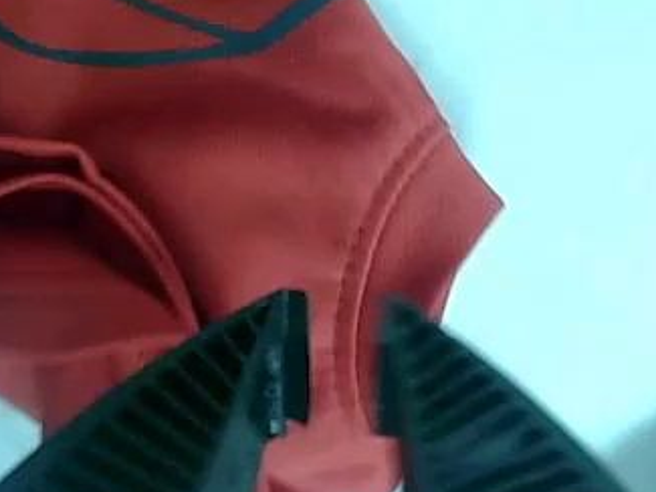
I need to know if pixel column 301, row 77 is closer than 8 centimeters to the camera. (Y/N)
N
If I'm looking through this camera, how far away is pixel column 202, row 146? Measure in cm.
I'd estimate 18.0 centimeters.
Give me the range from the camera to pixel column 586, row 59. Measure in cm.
Roughly 19.0 centimeters from the viewpoint.
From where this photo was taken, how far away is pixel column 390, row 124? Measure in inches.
It's about 7.2 inches away.
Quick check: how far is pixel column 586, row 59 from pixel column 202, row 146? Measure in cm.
The distance is about 8.3 centimeters.
